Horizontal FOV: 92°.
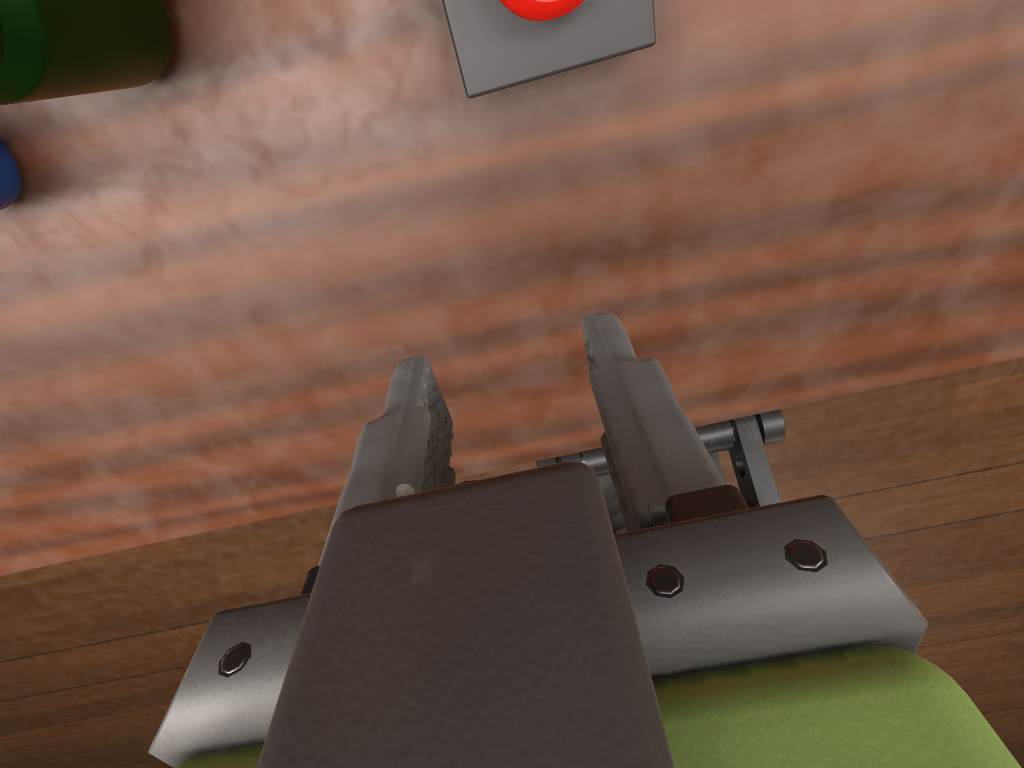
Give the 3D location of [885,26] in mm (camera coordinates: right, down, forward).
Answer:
(213, -204, 284)

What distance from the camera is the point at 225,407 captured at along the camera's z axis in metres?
0.409

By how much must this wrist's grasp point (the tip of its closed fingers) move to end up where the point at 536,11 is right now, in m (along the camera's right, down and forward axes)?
(0.011, -0.162, 0.063)

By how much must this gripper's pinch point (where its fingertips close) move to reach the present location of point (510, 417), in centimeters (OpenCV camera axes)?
(-0.2, 3.3, 27.3)

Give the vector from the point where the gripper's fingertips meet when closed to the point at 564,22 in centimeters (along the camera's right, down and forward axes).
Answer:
(2.5, -17.4, 8.7)

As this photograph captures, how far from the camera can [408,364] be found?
5.84 inches

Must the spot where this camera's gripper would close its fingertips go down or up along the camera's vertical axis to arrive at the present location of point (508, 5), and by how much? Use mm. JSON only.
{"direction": "up", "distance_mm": 167}

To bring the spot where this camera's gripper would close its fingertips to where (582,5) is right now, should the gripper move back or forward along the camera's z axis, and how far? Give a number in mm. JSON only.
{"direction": "forward", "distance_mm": 83}

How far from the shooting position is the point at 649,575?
66mm

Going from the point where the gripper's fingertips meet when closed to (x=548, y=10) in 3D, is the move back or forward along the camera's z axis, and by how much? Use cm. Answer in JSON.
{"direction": "forward", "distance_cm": 6.3}

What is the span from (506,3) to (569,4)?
0.028m

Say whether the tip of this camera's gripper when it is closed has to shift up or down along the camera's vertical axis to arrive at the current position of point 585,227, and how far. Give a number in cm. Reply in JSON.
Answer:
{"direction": "up", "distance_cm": 10.3}

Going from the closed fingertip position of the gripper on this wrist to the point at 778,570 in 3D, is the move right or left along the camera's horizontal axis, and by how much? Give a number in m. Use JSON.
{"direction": "right", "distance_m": 0.033}

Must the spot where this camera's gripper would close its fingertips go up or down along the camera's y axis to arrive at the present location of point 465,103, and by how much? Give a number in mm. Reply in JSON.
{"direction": "up", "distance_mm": 162}

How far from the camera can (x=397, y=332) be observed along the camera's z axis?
0.378 m

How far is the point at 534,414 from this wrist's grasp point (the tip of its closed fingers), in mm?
274

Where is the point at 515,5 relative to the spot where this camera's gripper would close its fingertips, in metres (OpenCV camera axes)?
(0.001, -0.164, 0.063)

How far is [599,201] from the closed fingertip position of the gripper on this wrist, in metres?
0.217
